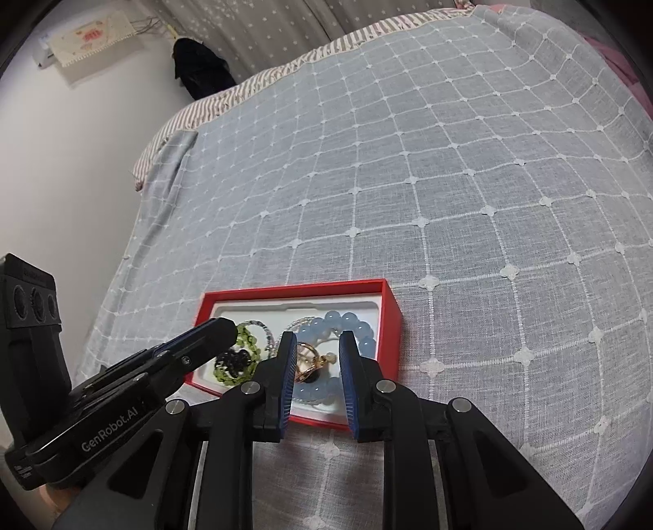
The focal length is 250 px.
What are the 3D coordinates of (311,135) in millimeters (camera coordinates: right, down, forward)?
(-16, -298, 475)

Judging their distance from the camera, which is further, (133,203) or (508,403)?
(133,203)

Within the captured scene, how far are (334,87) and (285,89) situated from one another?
18.6cm

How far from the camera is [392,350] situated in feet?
0.513

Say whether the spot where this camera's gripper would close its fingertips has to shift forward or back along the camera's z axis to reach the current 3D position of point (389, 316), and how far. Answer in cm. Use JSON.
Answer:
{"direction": "forward", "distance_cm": 2.5}

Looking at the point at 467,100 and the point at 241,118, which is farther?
the point at 241,118

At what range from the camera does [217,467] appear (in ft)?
0.144

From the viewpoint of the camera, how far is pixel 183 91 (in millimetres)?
1701

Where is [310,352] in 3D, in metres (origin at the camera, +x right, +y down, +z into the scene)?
(-0.006, 0.052, 0.165)

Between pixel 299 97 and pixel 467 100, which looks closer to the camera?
pixel 467 100

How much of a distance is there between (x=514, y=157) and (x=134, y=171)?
123.6 cm

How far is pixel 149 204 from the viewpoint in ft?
2.390

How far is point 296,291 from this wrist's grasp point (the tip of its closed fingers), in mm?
67

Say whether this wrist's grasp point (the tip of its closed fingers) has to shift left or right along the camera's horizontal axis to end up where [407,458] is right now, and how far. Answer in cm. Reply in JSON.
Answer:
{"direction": "right", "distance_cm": 2.1}

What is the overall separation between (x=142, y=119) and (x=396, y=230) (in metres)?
2.246

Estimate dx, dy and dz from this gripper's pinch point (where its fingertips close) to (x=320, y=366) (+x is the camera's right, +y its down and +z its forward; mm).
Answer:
(0, 23, 27)

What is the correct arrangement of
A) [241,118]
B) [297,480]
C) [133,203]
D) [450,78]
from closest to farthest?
[297,480] < [450,78] < [241,118] < [133,203]

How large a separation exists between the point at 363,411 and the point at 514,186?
0.883ft

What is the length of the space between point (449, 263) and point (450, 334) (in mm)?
64

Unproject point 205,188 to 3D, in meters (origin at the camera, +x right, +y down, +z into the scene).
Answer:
(-0.319, -0.245, 0.626)

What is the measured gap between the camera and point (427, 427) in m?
0.062

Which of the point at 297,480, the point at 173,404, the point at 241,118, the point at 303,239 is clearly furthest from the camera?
the point at 241,118

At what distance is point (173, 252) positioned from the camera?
0.503m

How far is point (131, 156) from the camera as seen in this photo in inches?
51.67

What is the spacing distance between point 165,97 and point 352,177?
2404 mm

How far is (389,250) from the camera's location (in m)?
0.233

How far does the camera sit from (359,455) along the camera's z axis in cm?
14.7
